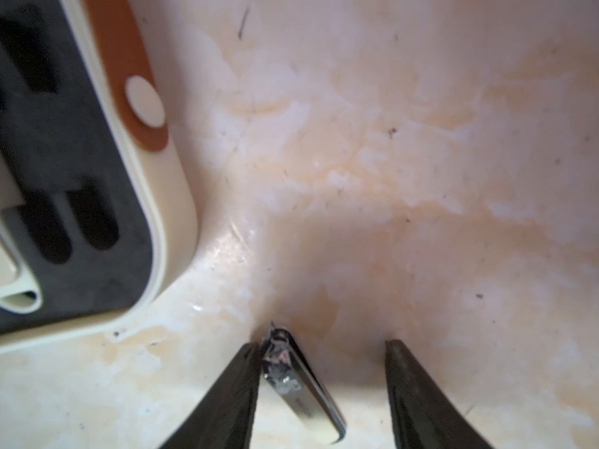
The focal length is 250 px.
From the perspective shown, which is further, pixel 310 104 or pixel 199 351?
pixel 199 351

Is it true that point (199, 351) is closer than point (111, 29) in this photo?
No

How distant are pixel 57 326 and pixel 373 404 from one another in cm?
11.8

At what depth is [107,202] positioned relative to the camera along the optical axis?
7.7cm

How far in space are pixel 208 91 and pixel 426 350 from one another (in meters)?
0.117

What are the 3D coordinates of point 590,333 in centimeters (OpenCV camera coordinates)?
(11.4, 4.0, 9.0)

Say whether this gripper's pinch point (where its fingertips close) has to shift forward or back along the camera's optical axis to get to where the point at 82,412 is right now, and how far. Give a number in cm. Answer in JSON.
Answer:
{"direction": "forward", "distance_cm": 1.8}

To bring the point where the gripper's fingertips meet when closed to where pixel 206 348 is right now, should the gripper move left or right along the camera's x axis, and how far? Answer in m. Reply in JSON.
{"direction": "left", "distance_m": 0.044}

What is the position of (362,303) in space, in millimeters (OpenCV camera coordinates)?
(24, 28, 94)

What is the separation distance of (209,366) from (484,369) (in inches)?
4.35

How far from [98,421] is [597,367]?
0.207m

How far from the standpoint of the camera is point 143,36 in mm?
78

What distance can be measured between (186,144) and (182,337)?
6.8cm

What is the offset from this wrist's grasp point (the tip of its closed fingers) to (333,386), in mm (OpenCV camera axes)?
(7, 13, 8)

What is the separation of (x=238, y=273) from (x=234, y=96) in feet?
0.184

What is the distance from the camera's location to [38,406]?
114mm

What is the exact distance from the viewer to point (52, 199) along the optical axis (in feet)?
0.258

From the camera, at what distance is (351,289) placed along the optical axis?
0.306ft

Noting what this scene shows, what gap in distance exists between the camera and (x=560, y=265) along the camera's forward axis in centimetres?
8.5

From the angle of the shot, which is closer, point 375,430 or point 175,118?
point 175,118

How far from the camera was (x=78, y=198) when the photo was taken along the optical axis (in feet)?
0.254

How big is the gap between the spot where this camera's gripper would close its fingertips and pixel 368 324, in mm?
24

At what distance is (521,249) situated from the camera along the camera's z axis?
0.085 metres

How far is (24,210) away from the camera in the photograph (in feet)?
0.261

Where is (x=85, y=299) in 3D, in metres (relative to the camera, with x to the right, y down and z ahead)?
(-0.066, 0.022, 0.084)
